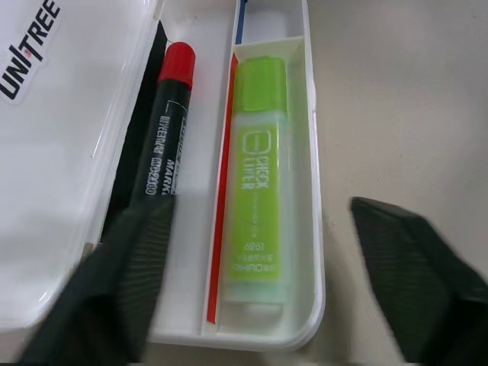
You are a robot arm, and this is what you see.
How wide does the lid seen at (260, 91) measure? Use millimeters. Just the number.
23

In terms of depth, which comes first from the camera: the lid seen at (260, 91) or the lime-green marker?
lime-green marker

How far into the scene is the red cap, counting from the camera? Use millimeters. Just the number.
142

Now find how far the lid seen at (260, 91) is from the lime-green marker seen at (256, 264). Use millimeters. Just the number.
75

